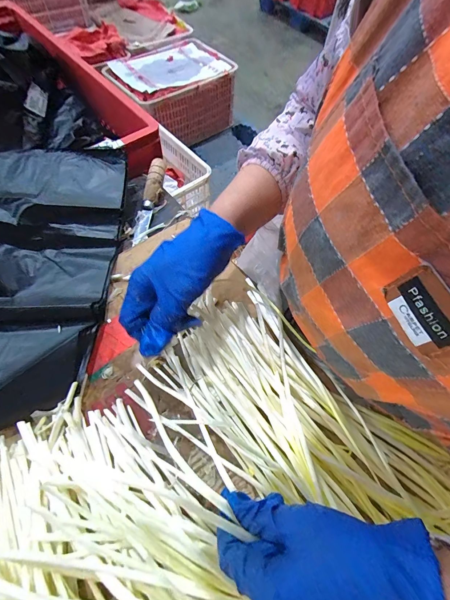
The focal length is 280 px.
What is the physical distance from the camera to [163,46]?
1.829 meters

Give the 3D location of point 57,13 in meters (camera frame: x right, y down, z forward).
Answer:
(-0.858, -1.463, 1.429)

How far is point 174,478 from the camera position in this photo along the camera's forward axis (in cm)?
27.7

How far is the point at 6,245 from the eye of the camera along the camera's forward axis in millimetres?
362

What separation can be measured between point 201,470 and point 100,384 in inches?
5.66

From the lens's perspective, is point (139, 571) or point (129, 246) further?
point (129, 246)

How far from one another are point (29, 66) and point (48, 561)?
2.536 ft

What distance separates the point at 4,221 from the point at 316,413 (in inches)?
17.30

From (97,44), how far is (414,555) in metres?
2.161

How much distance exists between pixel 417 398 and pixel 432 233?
0.345ft

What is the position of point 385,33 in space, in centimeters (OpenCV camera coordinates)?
(8.5, -14.1, 14.9)

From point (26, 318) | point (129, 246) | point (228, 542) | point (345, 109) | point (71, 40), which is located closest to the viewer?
point (345, 109)

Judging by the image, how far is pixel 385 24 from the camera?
150mm

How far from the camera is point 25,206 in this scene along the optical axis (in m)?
0.360

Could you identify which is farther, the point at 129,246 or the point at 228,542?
the point at 129,246

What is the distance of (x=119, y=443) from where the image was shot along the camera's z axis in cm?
28.5

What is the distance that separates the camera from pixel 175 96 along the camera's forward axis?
146.3cm

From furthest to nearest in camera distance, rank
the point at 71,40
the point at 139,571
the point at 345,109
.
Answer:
the point at 71,40 > the point at 139,571 > the point at 345,109

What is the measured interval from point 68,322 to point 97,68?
177.7cm

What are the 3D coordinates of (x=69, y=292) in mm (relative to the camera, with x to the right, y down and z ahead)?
(-193, -10, 351)

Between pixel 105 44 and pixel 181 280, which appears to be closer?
pixel 181 280

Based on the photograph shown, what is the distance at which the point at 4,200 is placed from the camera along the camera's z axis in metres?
0.360

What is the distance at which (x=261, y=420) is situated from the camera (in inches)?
11.76
